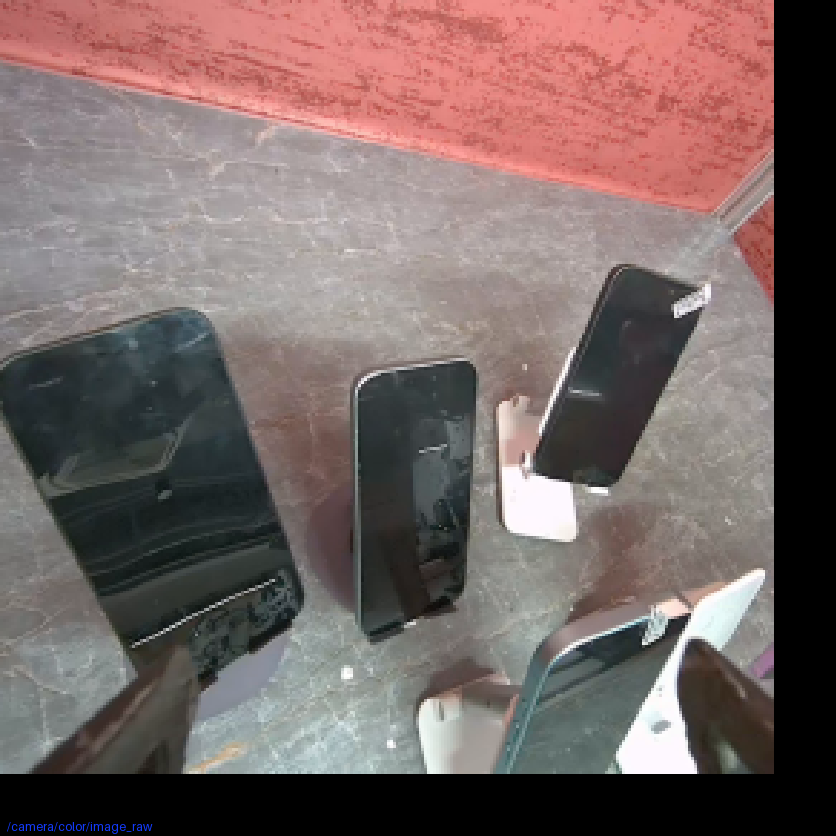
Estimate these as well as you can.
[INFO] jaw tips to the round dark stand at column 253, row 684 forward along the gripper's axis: 11.2 centimetres
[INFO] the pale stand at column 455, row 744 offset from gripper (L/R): 1.0 centimetres right
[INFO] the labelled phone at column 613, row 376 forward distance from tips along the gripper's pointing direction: 23.1 centimetres
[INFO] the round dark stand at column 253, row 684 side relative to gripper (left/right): left
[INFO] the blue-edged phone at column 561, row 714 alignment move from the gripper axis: 4.6 centimetres right; 9.5 centimetres down
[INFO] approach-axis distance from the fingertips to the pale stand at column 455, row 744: 10.6 centimetres
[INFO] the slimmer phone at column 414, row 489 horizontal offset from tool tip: 1.3 centimetres left
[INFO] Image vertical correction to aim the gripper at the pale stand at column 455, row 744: down
